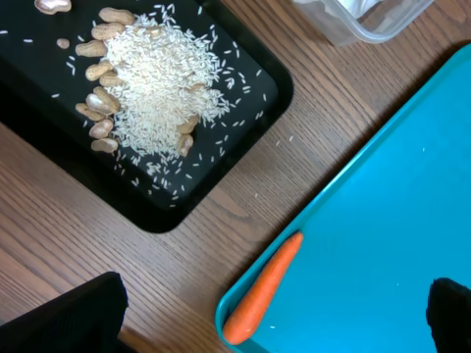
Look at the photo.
### Does reaching the teal tray @ (456, 201) mean moving the hand left or right?
Options: left | right
right

### vertical distance from gripper axis to the carrot @ (244, 319) (tool frame)?
Options: 19.9 cm down | 19.9 cm up
19.9 cm down

### Along the line the hand is pointing, how far ahead of the fingertips does the teal tray @ (456, 201) lie?
Options: 22.4 cm | 3.4 cm | 6.3 cm | 11.9 cm
22.4 cm

### You're trying to reach the carrot @ (244, 319). Move left or right?
Options: left | right
left

### Along the approach axis only, how far from the fingertips to the carrot @ (244, 319)?
Options: 25.4 cm | 41.5 cm | 9.5 cm | 15.5 cm
15.5 cm

